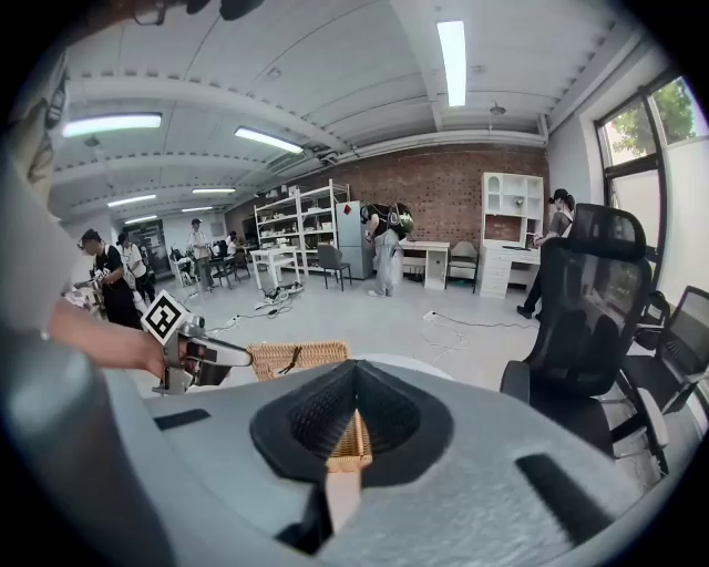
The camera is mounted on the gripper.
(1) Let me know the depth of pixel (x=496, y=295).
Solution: 2.098 m
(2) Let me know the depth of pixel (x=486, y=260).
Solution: 2.061 m
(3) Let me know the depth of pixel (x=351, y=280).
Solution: 3.424 m
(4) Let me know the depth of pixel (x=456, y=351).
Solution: 1.284 m
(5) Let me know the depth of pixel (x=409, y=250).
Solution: 3.193 m
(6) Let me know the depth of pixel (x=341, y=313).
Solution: 2.137 m
